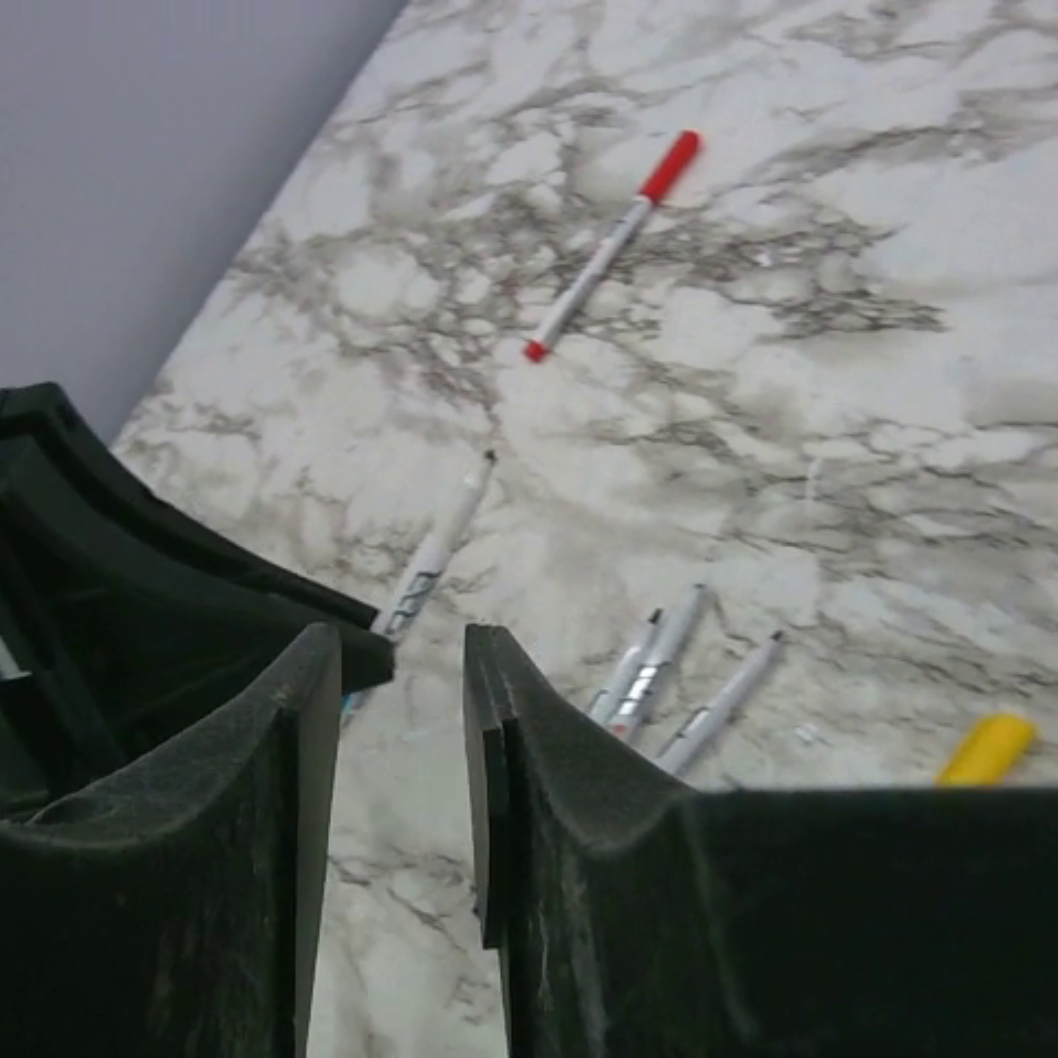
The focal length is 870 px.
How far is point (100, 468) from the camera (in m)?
0.226
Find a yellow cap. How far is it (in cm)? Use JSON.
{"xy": [999, 739], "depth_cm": 24.8}
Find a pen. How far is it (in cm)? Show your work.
Location: (686, 144)
Edges: (528, 358), (695, 134)
Apparent size = sqrt((695 - 528)**2 + (358 - 134)**2) = 279 px
Actual size ~ 14.3 cm
Distance from the camera = focal length * actual size / apparent size = 870 * 14.3 / 279 = 44.6 cm
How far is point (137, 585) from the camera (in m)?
0.209
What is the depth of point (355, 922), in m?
0.362
